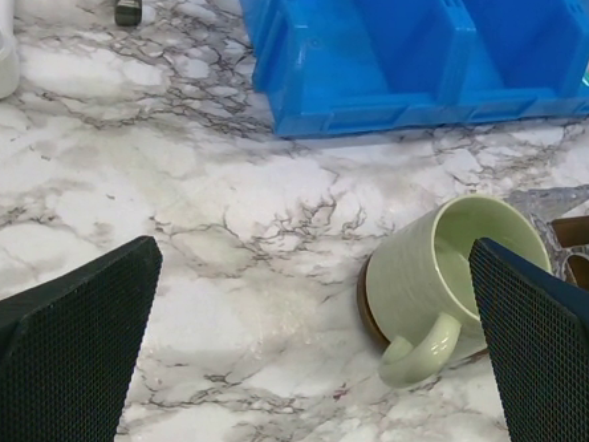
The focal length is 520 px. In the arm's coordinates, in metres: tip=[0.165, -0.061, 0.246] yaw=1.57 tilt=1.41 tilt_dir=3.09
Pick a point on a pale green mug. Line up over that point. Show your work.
Pale green mug: at (419, 290)
Going straight down, the gripper lands at: (208, 381)
Gap right in the image ~ 0.111 m
Gap up in the image ~ 0.045 m
Image right, in the arm's axes = (cos(yaw), sin(yaw)) = (cos(1.57), sin(1.57)) = (0.001, 1.000)
Image up, in the arm's axes = (-sin(yaw), cos(yaw)) = (-1.000, 0.001)
Move = gap right * image right + gap up * image up = 0.111 * (0.001, 1.000) + 0.045 * (-1.000, 0.001) = (-0.045, 0.111) m
Goal = tip + move = (0.165, -0.061) + (-0.045, 0.111) = (0.120, 0.050) m
Length of the move = sqrt((-0.045)**2 + 0.111**2) = 0.120 m
Lined up before the move (within 0.02 m)? 0.120 >= 0.02, so no
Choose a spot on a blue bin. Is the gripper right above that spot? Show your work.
Blue bin: at (407, 0)
Going straight down, the gripper lands at: (208, 381)
Gap right in the image ~ 0.129 m
Gap up in the image ~ 0.325 m
Image right, in the arm's axes = (cos(yaw), sin(yaw)) = (cos(1.57), sin(1.57)) = (0.001, 1.000)
Image up, in the arm's axes = (-sin(yaw), cos(yaw)) = (-1.000, 0.001)
Move = gap right * image right + gap up * image up = 0.129 * (0.001, 1.000) + 0.325 * (-1.000, 0.001) = (-0.325, 0.129) m
Goal = tip + move = (0.165, -0.061) + (-0.325, 0.129) = (-0.160, 0.068) m
Length of the move = sqrt((-0.325)**2 + 0.129**2) = 0.350 m
Lined up (within 0.02 m)? 0.350 >= 0.02, so no
